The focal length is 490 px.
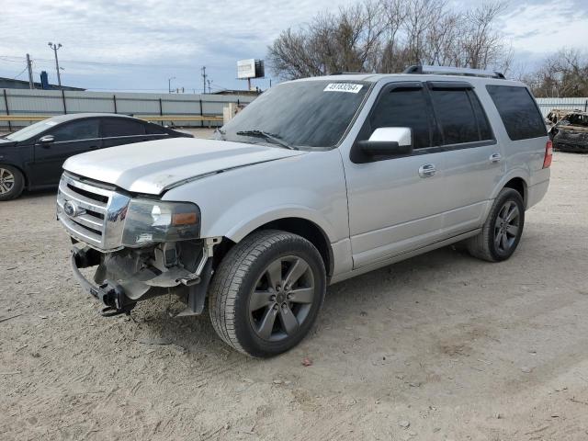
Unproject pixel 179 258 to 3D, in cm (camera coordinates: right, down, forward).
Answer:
(-69, 23, 295)

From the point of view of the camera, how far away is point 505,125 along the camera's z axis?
5.04 m

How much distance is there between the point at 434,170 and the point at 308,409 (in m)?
2.31

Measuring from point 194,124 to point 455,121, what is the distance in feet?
107

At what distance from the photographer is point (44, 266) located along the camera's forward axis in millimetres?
5020

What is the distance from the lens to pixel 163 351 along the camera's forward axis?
11.2 feet

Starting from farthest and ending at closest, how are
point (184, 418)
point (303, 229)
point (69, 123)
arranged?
1. point (69, 123)
2. point (303, 229)
3. point (184, 418)

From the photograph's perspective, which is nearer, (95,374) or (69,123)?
(95,374)

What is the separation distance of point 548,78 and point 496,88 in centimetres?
4901

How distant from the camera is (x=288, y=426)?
2.64m

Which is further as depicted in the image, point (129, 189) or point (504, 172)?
point (504, 172)

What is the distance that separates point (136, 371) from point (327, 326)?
1435mm

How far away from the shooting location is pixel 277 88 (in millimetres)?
4664

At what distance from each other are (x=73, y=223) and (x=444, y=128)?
315cm

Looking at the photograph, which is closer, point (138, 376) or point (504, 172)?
point (138, 376)

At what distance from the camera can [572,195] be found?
9.59 metres

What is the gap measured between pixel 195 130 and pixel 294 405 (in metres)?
28.9

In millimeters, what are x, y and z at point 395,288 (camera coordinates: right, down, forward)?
(952, 642, 4582)

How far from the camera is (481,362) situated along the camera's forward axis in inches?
128

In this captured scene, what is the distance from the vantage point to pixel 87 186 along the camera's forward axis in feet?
10.5

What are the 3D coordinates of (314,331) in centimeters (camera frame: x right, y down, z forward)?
(16, 84, 370)

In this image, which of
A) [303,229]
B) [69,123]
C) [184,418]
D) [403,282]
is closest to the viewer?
[184,418]

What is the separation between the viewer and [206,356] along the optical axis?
3338 mm
